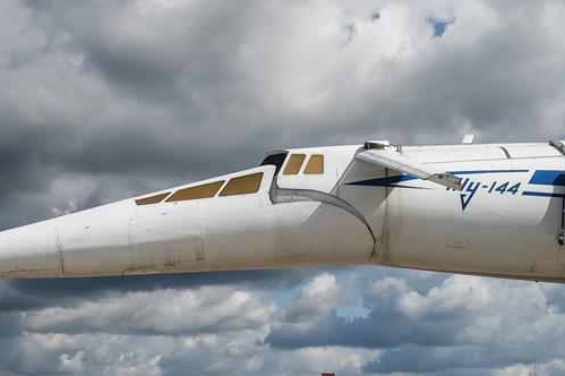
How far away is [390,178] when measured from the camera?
1258 centimetres

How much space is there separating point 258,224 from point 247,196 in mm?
443

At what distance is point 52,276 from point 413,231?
16.8 ft

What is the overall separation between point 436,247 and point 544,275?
1.90 meters

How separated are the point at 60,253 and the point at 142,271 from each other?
1146mm

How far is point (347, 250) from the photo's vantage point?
12684 mm

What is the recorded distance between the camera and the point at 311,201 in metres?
12.5

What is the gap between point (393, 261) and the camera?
12952 millimetres

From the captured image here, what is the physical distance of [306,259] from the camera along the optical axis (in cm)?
1269

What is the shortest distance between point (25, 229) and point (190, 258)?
7.35 feet

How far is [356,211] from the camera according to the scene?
1250 centimetres

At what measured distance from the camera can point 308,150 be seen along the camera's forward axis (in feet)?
42.2

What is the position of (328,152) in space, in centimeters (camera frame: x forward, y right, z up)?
(1286, 68, 52)

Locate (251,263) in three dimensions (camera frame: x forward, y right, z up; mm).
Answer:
(12448, -440, -1083)

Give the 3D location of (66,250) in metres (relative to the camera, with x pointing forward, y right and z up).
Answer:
(11.45, -2.86, -0.83)

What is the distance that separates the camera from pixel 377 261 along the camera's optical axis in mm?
12968

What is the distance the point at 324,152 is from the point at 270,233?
59.9 inches

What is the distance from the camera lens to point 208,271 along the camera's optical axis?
12.4 metres
